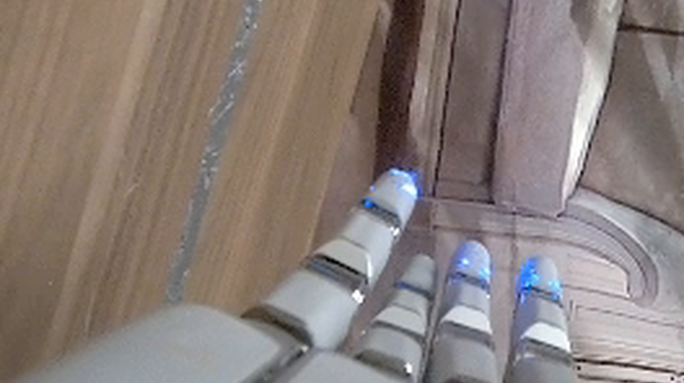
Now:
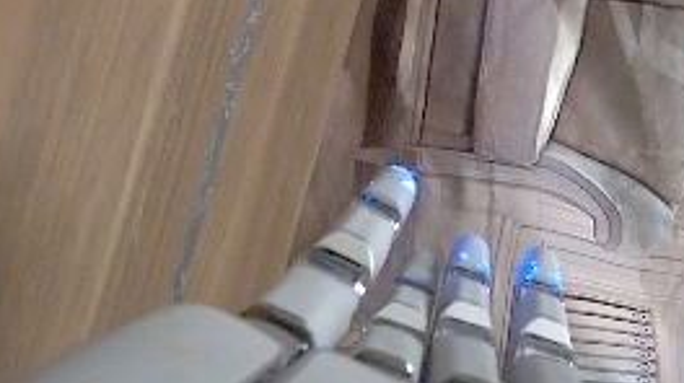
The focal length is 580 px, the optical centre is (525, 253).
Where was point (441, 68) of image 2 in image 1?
[457, 111]
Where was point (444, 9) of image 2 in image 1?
[459, 46]
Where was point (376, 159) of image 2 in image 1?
hidden
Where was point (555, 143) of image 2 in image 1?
[584, 190]
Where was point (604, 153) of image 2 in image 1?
[638, 199]
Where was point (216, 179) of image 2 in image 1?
[195, 258]
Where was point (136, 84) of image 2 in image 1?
[73, 164]
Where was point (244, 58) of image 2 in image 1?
[228, 115]
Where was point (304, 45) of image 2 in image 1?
[303, 93]
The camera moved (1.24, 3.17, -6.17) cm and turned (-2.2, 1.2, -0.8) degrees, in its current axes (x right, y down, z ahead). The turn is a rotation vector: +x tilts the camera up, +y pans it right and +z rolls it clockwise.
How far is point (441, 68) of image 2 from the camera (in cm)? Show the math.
Match in image 1: (457, 111)
Lens distortion: small, but non-square pixels can throw off triangulation
Depth ≈ 58.0 cm
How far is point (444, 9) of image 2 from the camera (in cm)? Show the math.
Match in image 1: (459, 46)
Lens distortion: small, but non-square pixels can throw off triangulation
Depth ≈ 58.4 cm
